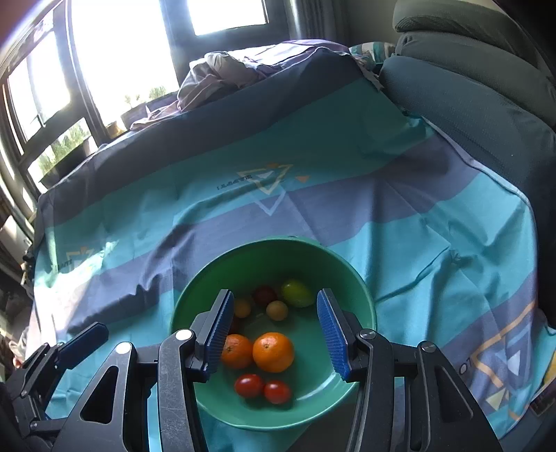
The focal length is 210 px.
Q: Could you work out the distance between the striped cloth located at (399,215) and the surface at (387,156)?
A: 18.1 cm
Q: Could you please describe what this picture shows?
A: A black gripper is held over a green bowl of round, fruit-like items in red, orange and green, resting on a blue and teal striped cloth near a window.
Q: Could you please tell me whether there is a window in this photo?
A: Yes, there is a window in the photo.
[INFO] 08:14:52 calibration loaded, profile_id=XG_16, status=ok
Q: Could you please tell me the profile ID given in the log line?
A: The profile ID is XG_16.
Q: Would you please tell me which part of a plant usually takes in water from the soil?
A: The roots usually take in water from the soil.
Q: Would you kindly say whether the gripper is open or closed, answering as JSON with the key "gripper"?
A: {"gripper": "open"}
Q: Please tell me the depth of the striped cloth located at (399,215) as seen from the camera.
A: 36.5 cm
